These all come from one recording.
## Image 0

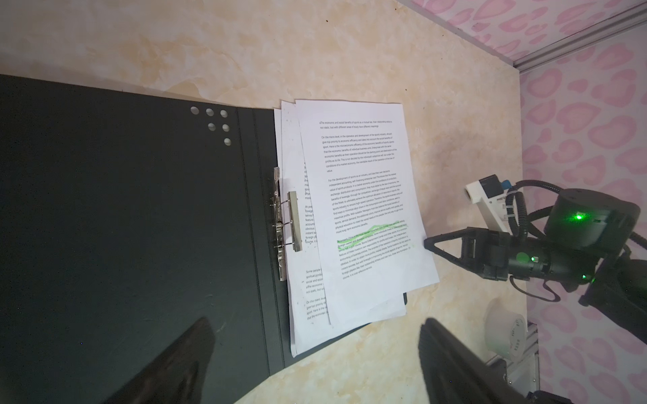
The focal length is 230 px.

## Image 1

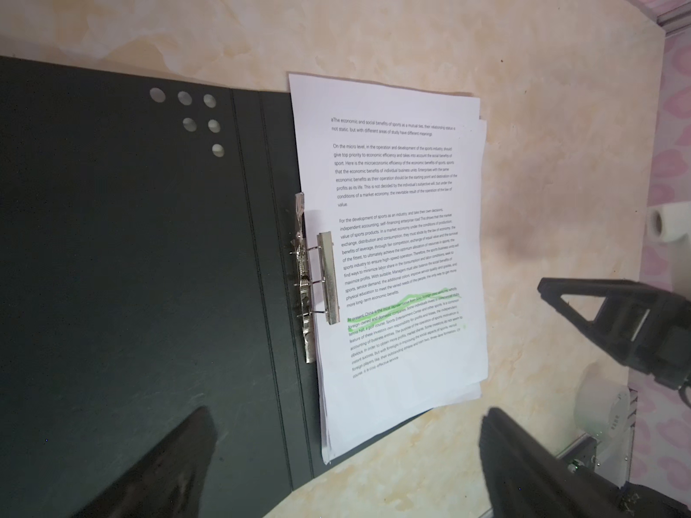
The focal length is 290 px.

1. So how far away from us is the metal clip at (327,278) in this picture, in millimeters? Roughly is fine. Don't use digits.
Two hundred forty-two millimetres.
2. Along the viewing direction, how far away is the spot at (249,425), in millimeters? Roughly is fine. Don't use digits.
Two hundred thirty millimetres.
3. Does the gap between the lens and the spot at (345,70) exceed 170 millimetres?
Yep.
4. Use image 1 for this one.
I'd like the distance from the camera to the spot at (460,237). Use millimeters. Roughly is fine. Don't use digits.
Three hundred twenty-four millimetres.
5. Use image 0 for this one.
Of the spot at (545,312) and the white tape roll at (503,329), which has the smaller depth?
The white tape roll at (503,329).
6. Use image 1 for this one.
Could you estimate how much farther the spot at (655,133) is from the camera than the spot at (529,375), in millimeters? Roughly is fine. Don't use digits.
One hundred seventy-seven millimetres.
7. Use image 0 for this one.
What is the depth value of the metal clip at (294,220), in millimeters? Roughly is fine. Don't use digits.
Two hundred seventy-five millimetres.
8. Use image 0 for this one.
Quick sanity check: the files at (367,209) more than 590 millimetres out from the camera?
Nope.
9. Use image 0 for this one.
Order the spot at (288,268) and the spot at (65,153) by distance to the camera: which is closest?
The spot at (65,153).
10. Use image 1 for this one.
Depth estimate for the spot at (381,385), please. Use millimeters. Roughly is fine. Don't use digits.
Two hundred ninety millimetres.
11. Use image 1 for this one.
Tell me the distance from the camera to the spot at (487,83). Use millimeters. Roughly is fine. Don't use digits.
Three hundred twenty-six millimetres.
